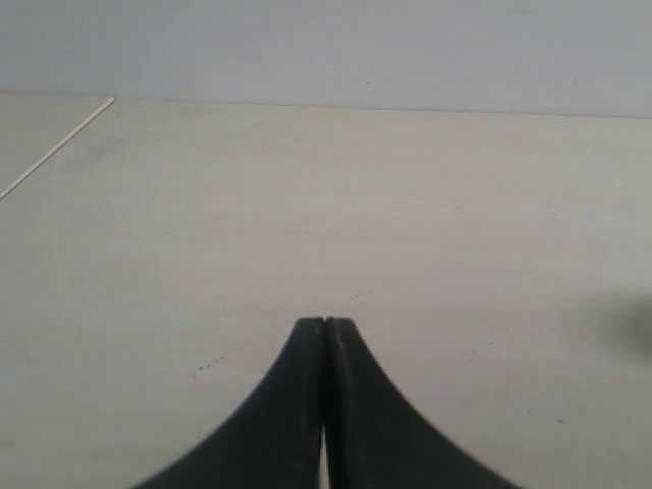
By how much does the camera's distance to the spot at pixel (495, 108) exceed its distance to the spot at pixel (598, 369)?
[A] 62.8 cm
[B] 16.2 cm
[C] 31.9 cm
Answer:
C
How much farther off is the spot at pixel (265, 174) than the spot at pixel (202, 368)?
[A] 19.8 cm
[B] 10.7 cm
[C] 5.8 cm
Answer:
A
Where along the depth axis is the spot at pixel (73, 340), counting from the camera?
[A] 34.0 cm
[B] 70.6 cm
[C] 146.5 cm
Answer:
A
